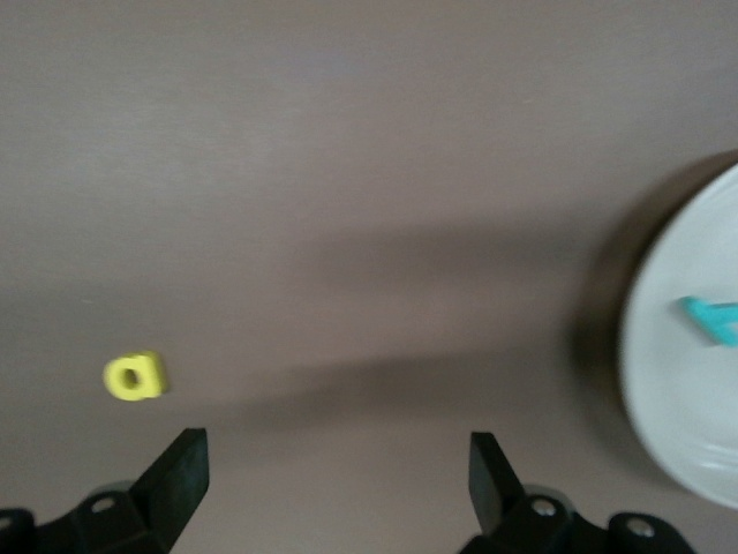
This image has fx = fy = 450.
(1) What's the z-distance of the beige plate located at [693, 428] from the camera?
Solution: Close to 24.4 centimetres.
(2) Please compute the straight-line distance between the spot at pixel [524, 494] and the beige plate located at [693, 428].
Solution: Just about 19.3 centimetres.
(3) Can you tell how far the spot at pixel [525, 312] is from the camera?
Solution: Somewhere near 23.6 centimetres.
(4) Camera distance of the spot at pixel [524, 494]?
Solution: Maybe 11.3 centimetres.
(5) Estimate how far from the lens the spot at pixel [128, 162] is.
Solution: Its depth is about 21.7 centimetres.
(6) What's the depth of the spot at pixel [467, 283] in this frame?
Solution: About 23.2 centimetres from the camera.
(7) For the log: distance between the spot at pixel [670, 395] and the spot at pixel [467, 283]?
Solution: About 12.8 centimetres apart.
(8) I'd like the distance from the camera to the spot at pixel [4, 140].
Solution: Depth: 21.4 centimetres.
